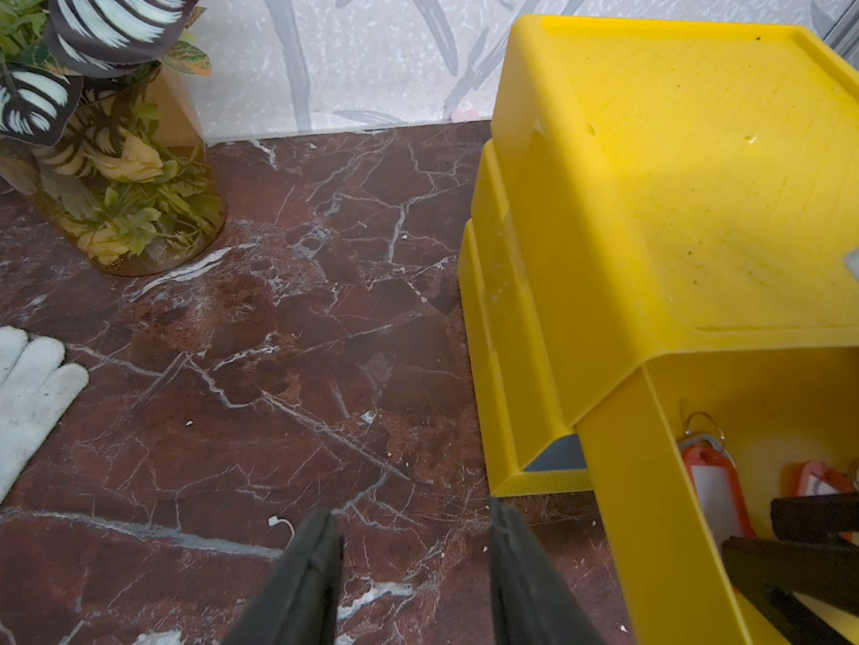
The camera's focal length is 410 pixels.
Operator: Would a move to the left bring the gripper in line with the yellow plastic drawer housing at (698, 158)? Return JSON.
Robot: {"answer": false}
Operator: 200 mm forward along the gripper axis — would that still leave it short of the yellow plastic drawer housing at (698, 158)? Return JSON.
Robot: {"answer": false}
